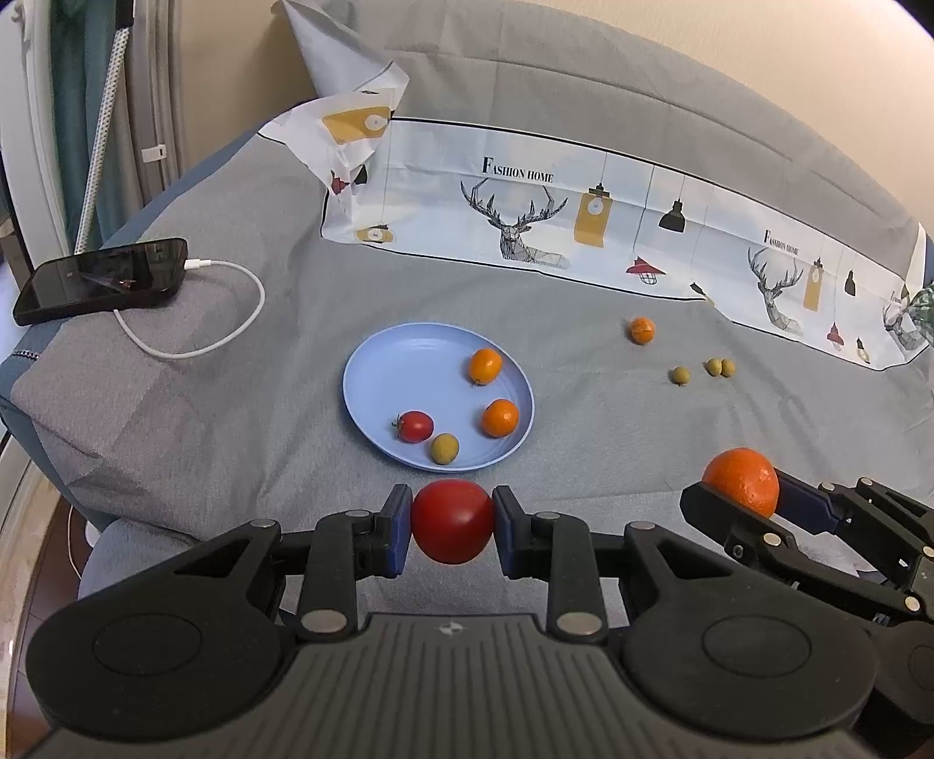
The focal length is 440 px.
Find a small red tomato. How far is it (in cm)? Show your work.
Pixel: (415, 427)
Edges: (396, 433), (432, 420)
Size in pixels = sqrt((432 - 396)**2 + (433 - 420)**2) = 38 px
Real size ~ 3.6 cm
Depth = focal length * real size / size in pixels = 440 * 3.6 / 38 = 41.7 cm
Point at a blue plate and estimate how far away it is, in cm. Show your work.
Pixel: (403, 362)
Edges: (344, 397), (532, 397)
Size in pixels = 532 - 344 = 188 px
Real size ~ 19.5 cm
Depth = focal length * real size / size in pixels = 440 * 19.5 / 188 = 45.6 cm
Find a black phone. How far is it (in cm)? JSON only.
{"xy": [103, 281], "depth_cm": 24.6}
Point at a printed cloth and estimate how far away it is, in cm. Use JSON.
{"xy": [584, 216], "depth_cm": 73.2}
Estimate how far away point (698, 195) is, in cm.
68.1
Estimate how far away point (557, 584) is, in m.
0.07
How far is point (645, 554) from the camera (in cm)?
7.9
